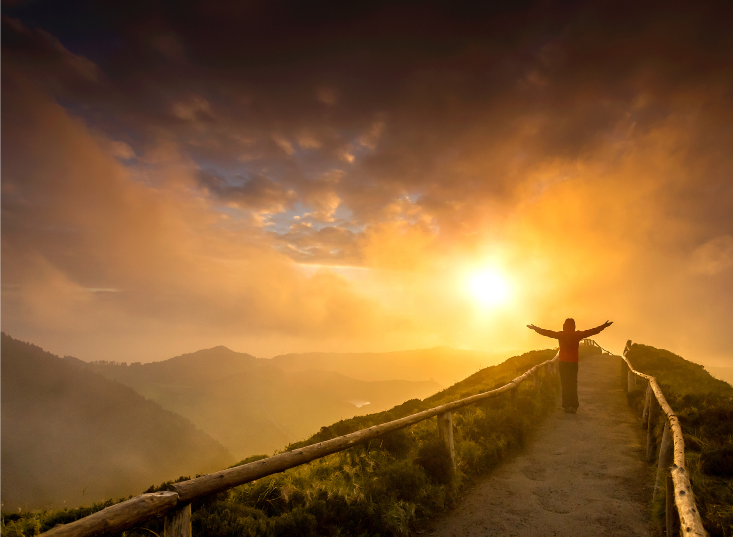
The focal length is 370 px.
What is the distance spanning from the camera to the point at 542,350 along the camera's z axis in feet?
93.5

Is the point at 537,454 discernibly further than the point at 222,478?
Yes

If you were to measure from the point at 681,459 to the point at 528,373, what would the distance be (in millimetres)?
7262

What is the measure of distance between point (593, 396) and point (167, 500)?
16280 mm

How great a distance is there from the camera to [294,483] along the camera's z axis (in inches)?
215

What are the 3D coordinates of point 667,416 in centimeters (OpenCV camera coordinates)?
(540, 267, 664)

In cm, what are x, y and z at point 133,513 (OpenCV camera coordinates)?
(-174, 183, 276)

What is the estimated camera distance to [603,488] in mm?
6531

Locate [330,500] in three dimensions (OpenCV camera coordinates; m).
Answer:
(-0.50, 3.21, 5.12)

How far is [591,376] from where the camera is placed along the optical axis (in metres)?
20.2

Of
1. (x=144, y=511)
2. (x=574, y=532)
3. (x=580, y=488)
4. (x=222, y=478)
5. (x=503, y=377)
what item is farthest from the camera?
(x=503, y=377)

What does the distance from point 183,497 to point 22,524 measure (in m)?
2.62

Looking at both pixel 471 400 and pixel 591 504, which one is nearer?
pixel 591 504

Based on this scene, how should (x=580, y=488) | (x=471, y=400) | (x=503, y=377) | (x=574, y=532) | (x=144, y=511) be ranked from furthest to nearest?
(x=503, y=377), (x=471, y=400), (x=580, y=488), (x=574, y=532), (x=144, y=511)

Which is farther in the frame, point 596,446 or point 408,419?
point 596,446

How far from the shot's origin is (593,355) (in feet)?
108

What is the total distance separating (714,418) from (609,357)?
29.0m

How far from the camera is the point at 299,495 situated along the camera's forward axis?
5.12 metres

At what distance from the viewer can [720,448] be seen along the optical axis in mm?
6316

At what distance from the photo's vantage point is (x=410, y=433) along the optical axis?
7.87m

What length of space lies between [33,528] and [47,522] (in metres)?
0.20

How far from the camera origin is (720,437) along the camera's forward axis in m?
7.15

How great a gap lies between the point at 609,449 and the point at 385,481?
20.2 feet
